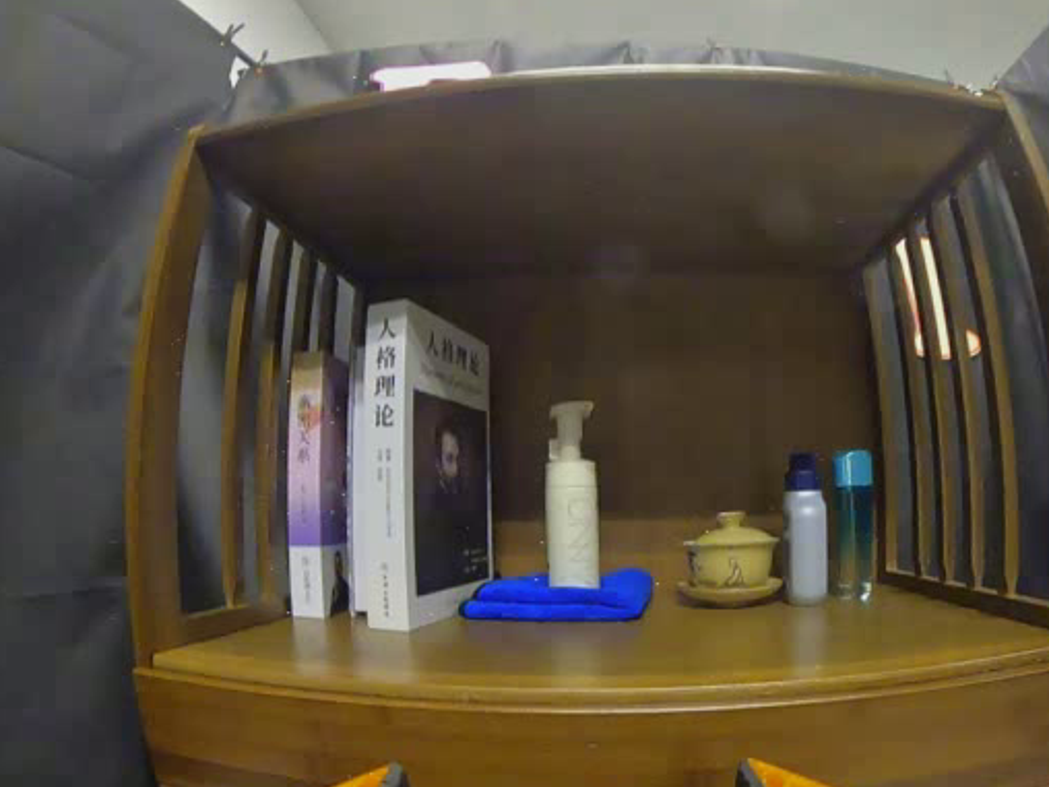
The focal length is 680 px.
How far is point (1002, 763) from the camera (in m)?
0.275
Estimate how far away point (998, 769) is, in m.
0.274
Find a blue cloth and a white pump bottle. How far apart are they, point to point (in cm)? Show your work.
Blue cloth: pixel (519, 597), depth ≈ 50.8 cm
White pump bottle: pixel (564, 474), depth ≈ 56.0 cm
Gap in the image plane ≈ 11.4 cm
Depth gap = 56.0 - 50.8 = 5.2 cm
Total distance = sqrt(gap in the image plane^2 + depth gap^2) = sqrt(11.4^2 + 5.2^2) = 12.5 cm
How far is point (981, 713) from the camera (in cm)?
27.9
